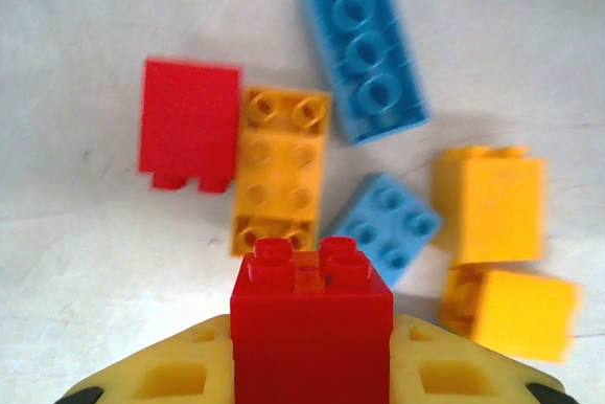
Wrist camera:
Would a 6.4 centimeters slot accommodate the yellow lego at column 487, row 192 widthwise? Yes.
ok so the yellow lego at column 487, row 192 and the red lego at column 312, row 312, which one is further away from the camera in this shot The yellow lego.
